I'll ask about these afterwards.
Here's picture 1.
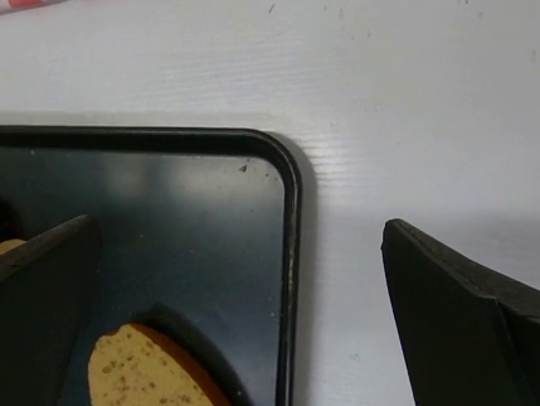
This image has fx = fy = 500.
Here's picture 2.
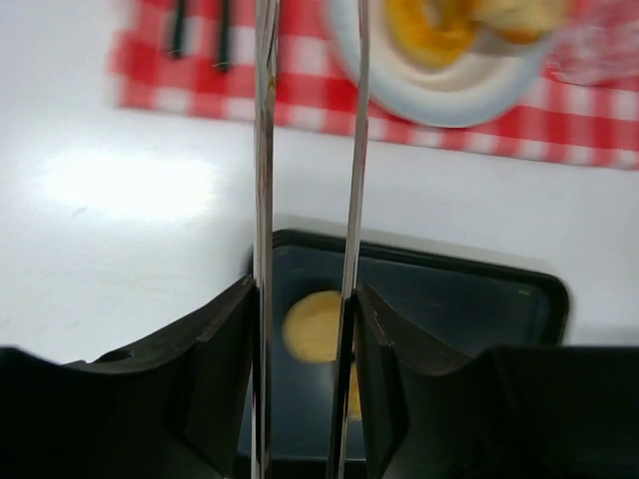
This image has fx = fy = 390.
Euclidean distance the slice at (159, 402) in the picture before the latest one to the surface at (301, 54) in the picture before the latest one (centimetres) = 24.2
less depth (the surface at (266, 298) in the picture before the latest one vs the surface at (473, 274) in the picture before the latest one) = surface at (473, 274) in the picture before the latest one
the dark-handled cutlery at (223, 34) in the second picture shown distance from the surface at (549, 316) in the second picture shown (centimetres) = 42.5
